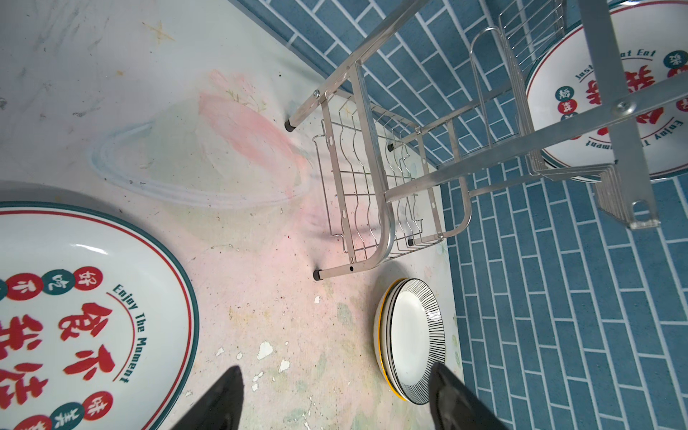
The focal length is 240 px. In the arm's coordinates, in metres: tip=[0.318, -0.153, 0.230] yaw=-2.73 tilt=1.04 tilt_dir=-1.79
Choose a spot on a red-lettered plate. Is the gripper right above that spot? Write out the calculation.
Red-lettered plate: at (93, 316)
Where the gripper would land: (188, 333)
Error right in the image ≈ -0.068 m
Error up in the image ≈ 0.016 m
Image right, in the arm's axes = (cos(yaw), sin(yaw)) = (cos(-2.73), sin(-2.73)) = (-0.916, -0.400)
Image up, in the arm's axes = (-sin(yaw), cos(yaw)) = (0.400, -0.916)
Move = error right * image right + error up * image up = -0.068 * (-0.916, -0.400) + 0.016 * (0.400, -0.916) = (0.069, 0.013) m
Target = tip + move = (0.318, -0.153) + (0.069, 0.013) = (0.387, -0.140) m
Length of the move = sqrt(0.069^2 + 0.013^2) = 0.070 m
Lined up (within 0.02 m)? 0.070 >= 0.02, so no
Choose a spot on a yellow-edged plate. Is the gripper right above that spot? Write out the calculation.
Yellow-edged plate: at (383, 353)
Where the gripper would land: (188, 333)
Error right in the image ≈ 0.282 m
Error up in the image ≈ -0.044 m
Image right, in the arm's axes = (cos(yaw), sin(yaw)) = (cos(-2.73), sin(-2.73)) = (-0.916, -0.400)
Image up, in the arm's axes = (-sin(yaw), cos(yaw)) = (0.400, -0.916)
Move = error right * image right + error up * image up = 0.282 * (-0.916, -0.400) + (-0.044) * (0.400, -0.916) = (-0.276, -0.072) m
Target = tip + move = (0.318, -0.153) + (-0.276, -0.072) = (0.042, -0.225) m
Length of the move = sqrt((-0.276)^2 + (-0.072)^2) = 0.285 m
Lined up (within 0.02 m)? 0.285 >= 0.02, so no
